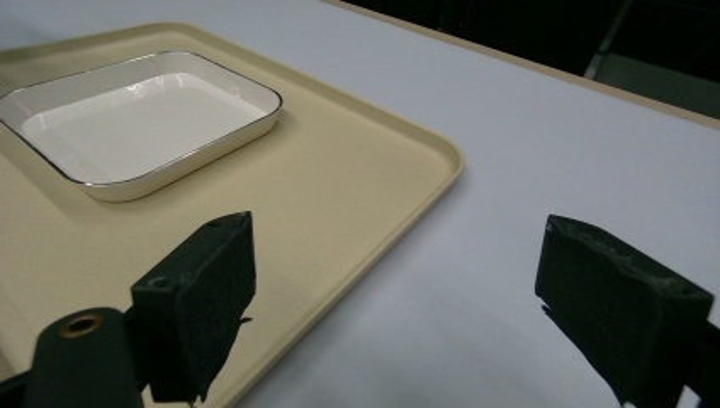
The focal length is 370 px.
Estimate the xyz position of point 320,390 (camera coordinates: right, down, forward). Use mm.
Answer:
(-17, 79, 156)

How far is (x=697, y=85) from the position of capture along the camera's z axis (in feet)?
4.225

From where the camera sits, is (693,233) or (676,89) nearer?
(693,233)

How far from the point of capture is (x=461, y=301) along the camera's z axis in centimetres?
19.2

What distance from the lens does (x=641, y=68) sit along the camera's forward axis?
1.294 meters

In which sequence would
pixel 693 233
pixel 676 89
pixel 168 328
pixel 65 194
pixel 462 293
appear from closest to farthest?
1. pixel 168 328
2. pixel 462 293
3. pixel 65 194
4. pixel 693 233
5. pixel 676 89

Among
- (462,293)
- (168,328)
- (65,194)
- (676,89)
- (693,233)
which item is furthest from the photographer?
(676,89)

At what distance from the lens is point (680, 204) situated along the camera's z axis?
0.874 ft

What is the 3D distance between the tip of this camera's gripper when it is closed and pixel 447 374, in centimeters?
9.1

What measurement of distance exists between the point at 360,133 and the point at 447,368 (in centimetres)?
18.5

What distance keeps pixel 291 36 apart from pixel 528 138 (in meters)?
0.302

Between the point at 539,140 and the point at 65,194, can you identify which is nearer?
the point at 65,194

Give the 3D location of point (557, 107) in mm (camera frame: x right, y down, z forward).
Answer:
(197, -95, 365)

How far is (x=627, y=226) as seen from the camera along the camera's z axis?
0.801ft

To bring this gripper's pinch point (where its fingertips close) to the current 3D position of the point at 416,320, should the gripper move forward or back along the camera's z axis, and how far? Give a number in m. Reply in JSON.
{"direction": "forward", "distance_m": 0.071}

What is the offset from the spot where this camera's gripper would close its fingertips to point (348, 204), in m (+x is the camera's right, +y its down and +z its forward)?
(-0.015, -0.006, 0.122)

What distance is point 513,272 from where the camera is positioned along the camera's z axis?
20.8 cm

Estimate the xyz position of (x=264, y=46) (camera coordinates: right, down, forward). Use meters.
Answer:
(-0.108, -0.178, 0.418)

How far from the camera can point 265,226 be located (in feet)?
0.707

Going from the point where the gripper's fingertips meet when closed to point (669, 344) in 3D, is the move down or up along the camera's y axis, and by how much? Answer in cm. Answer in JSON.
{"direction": "down", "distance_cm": 1.8}

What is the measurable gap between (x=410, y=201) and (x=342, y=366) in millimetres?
114

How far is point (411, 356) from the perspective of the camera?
169 millimetres

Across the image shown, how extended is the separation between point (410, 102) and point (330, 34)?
184 millimetres

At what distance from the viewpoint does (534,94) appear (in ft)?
1.252

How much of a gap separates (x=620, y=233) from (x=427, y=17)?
4.155 ft

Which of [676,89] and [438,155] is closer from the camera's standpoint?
[438,155]
